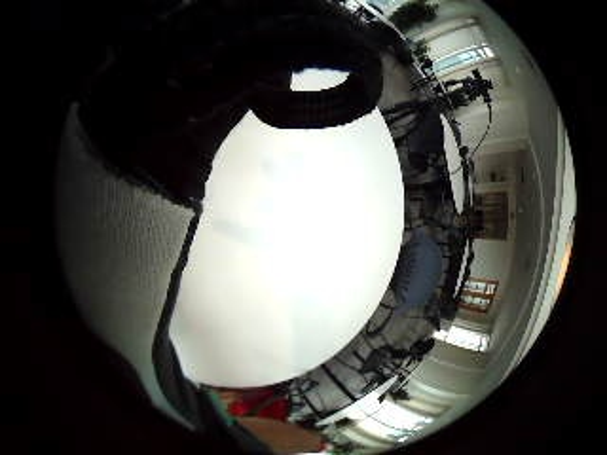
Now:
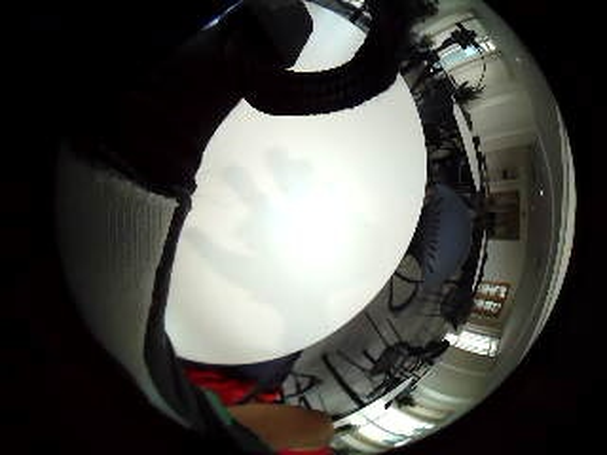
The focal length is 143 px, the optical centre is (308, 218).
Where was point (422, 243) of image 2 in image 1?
[397, 277]
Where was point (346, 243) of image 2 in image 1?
[322, 334]
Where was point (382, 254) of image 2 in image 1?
[347, 331]
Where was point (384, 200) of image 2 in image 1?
[351, 303]
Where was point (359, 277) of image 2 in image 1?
[330, 346]
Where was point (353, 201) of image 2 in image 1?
[328, 314]
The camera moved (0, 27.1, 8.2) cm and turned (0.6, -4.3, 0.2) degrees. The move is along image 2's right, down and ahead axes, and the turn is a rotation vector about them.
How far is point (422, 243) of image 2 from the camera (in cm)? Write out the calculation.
Same point in image 1: (397, 277)
Lens distortion: too large to triangulate
Depth by eye ≈ 65.8 cm
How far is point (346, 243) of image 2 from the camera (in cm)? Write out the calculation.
Same point in image 1: (322, 334)
Lens distortion: too large to triangulate
Depth by eye ≈ 22.1 cm
